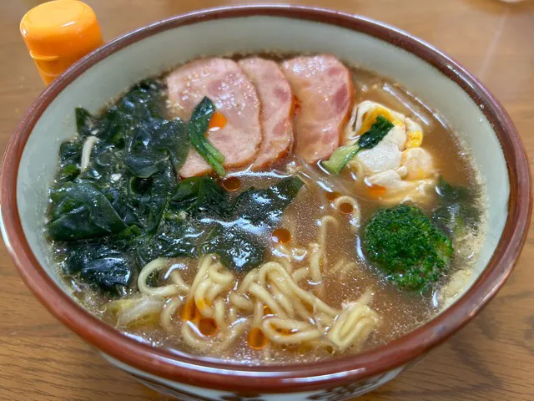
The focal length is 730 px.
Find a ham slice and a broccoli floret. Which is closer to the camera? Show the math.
Ham slice: pixel (225, 103), depth ≈ 30.4 cm
Broccoli floret: pixel (407, 246), depth ≈ 25.1 cm
Compare the depths: 25.1 < 30.4
Closer: broccoli floret
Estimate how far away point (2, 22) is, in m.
0.394
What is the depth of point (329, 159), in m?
0.286
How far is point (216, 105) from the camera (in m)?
0.304
